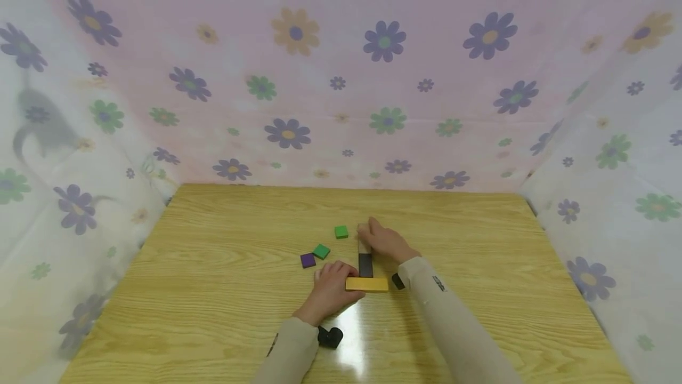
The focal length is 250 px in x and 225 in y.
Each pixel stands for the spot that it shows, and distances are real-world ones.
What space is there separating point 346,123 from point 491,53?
0.27 metres

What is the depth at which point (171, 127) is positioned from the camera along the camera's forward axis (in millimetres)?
541

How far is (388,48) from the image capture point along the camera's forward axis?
38.6 cm

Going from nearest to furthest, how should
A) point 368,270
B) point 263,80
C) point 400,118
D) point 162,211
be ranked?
point 263,80, point 400,118, point 368,270, point 162,211

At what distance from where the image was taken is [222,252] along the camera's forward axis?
0.60m

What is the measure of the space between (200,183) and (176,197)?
0.07 m

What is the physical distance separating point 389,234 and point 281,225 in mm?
269

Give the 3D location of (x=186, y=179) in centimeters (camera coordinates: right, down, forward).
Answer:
(-41.8, -3.9, 70.1)

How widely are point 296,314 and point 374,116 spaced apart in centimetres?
43.7

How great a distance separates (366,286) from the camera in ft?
1.72

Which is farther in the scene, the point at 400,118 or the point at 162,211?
the point at 162,211

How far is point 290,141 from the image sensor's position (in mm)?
566

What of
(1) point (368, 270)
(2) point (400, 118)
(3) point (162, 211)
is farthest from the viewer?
(3) point (162, 211)

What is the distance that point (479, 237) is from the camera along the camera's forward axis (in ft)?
2.06

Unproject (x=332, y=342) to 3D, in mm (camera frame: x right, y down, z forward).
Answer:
(-6, 298, 449)

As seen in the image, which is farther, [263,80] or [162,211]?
[162,211]

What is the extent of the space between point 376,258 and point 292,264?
0.635 feet

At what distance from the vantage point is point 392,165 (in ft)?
2.04

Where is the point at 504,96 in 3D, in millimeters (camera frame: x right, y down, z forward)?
(306, -192, 452)

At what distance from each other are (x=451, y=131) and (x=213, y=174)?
61.2cm

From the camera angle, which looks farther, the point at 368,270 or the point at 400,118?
the point at 368,270

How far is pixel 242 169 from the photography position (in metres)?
0.68

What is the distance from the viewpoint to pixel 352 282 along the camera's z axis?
535 mm
